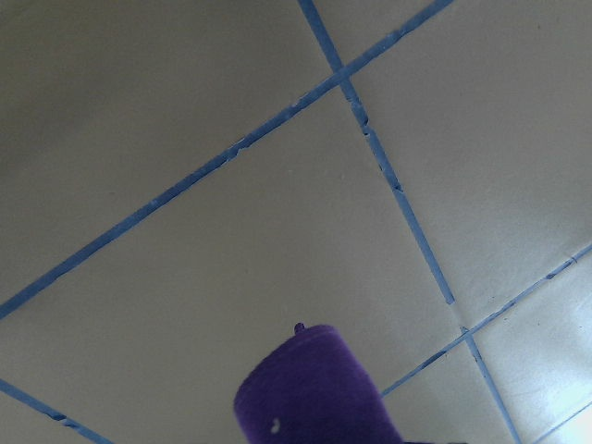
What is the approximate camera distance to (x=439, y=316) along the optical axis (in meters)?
0.538

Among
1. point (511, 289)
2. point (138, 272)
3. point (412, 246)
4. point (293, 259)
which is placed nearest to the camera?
point (138, 272)

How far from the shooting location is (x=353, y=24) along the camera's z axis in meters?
0.339

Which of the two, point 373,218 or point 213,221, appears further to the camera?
point 373,218

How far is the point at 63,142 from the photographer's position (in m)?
0.309

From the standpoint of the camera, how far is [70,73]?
0.291m

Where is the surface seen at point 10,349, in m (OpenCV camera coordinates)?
(-0.245, 0.107, 0.367)

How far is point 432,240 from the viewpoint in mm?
474

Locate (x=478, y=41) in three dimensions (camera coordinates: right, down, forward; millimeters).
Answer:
(162, -163, 381)

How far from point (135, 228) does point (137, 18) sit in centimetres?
15.9

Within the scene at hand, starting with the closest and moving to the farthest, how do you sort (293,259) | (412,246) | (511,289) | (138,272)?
1. (138,272)
2. (293,259)
3. (412,246)
4. (511,289)

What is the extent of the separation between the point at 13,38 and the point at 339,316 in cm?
38.0

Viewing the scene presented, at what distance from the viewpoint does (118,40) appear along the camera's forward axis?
0.291 meters

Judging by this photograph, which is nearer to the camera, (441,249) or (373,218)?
(373,218)

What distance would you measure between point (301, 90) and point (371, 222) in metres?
0.155

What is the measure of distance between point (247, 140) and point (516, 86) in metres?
0.270

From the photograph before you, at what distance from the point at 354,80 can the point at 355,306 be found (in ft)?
0.806

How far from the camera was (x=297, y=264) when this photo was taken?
427mm

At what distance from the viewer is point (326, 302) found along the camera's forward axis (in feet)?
1.520

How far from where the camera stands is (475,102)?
0.410 m

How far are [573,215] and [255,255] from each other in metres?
0.407

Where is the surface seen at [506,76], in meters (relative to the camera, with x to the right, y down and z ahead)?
(0.199, -0.141, 0.408)

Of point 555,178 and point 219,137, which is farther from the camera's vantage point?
point 555,178
